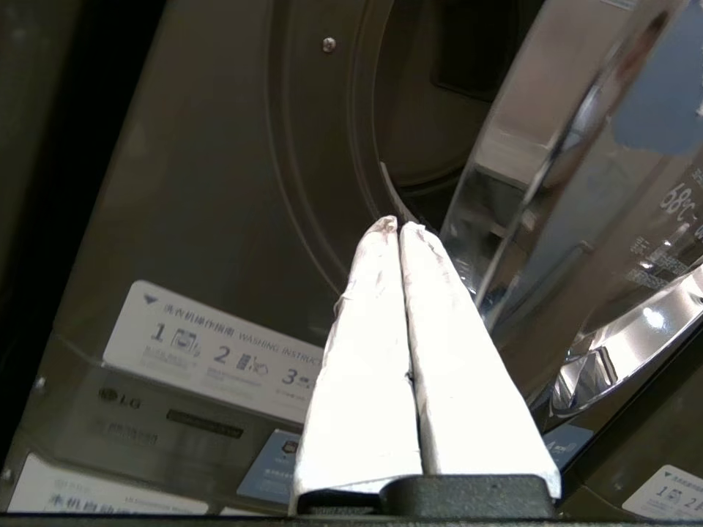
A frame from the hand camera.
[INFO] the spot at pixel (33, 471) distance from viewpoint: 48.2 centimeters
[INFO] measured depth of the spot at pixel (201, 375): 44.4 centimeters
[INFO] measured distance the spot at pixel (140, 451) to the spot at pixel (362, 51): 42.2 centimeters
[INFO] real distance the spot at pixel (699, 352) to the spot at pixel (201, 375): 59.9 centimeters
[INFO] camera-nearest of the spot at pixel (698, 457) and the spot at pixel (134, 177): the spot at pixel (134, 177)
